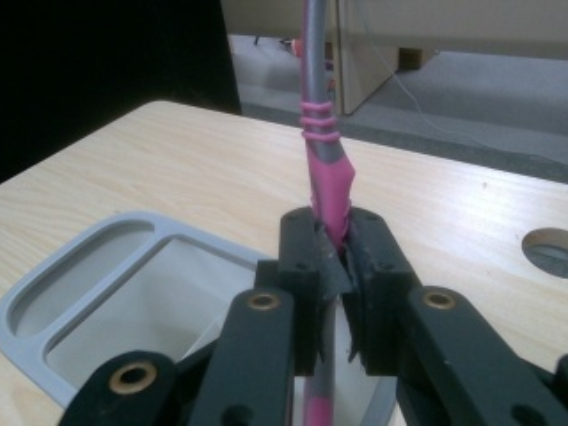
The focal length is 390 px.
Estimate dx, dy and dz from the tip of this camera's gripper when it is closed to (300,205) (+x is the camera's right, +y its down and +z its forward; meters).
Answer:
(0.004, -0.014, 0.241)

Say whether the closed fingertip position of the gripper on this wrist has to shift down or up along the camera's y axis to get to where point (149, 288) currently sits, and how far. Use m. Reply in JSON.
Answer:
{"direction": "down", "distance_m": 0.029}

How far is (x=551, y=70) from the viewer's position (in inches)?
72.51

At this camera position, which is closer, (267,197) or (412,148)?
(267,197)

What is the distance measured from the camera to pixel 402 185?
0.35m

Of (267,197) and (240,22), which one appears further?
(240,22)

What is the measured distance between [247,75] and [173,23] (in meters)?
1.33

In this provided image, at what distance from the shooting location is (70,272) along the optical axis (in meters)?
0.17

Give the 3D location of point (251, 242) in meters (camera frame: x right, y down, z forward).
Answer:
(-0.027, 0.025, 0.326)

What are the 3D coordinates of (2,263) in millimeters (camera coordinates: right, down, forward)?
(-254, 46, 351)

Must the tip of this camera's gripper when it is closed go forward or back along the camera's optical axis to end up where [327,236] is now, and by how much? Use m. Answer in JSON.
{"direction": "back", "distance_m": 0.018}

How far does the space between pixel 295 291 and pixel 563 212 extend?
315mm

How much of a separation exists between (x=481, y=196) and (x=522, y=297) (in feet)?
0.35

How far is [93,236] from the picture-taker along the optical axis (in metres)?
0.18

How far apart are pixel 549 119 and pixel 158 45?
1494mm

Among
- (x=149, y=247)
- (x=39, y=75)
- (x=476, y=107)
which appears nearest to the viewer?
(x=149, y=247)

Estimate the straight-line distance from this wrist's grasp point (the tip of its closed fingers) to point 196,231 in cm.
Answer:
7.6

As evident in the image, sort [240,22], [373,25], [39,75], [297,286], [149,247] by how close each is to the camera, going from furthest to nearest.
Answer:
[240,22]
[373,25]
[39,75]
[149,247]
[297,286]

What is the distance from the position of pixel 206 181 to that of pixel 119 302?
252 millimetres

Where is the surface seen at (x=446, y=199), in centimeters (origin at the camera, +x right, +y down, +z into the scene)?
(14.0, -1.1, 32.9)

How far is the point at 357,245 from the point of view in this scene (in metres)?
0.09

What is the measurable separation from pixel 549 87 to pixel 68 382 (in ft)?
7.02

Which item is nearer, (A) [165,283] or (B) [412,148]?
(A) [165,283]

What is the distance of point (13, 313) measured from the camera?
15.1 centimetres

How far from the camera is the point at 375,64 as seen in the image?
1844 mm

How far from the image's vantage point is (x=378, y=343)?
7.7 cm

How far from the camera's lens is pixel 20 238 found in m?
0.38
